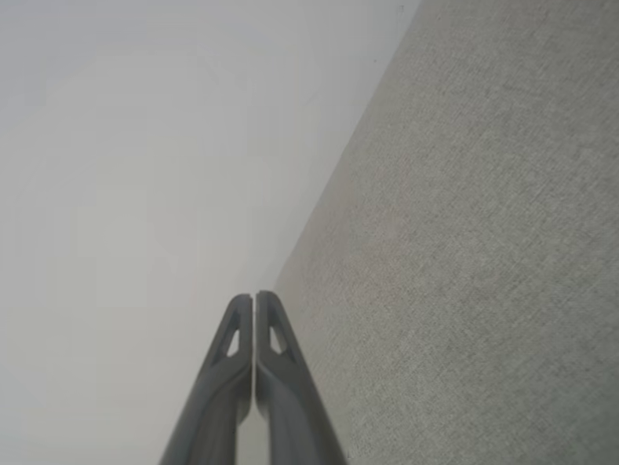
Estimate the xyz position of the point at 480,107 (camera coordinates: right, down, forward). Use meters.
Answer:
(0.093, -0.069, 0.230)

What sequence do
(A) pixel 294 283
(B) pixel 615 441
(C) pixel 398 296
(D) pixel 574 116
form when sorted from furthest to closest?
(A) pixel 294 283 → (C) pixel 398 296 → (D) pixel 574 116 → (B) pixel 615 441

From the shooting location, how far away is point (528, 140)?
0.195m

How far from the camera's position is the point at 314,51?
1.730 feet

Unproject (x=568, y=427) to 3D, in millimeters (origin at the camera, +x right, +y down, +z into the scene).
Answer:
(91, 69, 148)

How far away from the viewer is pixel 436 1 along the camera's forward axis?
1.084 ft

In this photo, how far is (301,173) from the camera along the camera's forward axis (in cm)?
60.7

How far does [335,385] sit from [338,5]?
47.6cm

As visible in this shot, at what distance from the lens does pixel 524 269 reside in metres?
0.177

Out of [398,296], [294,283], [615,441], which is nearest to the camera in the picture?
[615,441]

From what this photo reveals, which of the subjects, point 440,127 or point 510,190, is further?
point 440,127

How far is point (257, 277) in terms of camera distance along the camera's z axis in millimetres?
672

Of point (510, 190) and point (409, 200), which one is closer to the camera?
point (510, 190)

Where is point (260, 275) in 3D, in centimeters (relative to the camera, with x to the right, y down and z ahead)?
(-8.6, 7.5, 67.3)

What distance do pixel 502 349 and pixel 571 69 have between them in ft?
0.413

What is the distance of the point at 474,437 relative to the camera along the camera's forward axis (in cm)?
17.6

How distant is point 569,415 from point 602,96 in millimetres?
123

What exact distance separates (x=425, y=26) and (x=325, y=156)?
299mm

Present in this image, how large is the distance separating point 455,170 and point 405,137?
7.1 cm

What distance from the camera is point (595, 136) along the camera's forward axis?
0.548 feet

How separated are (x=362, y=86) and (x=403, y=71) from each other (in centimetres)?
25.5

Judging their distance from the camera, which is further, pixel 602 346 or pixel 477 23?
pixel 477 23

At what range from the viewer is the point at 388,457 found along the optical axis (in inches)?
8.41
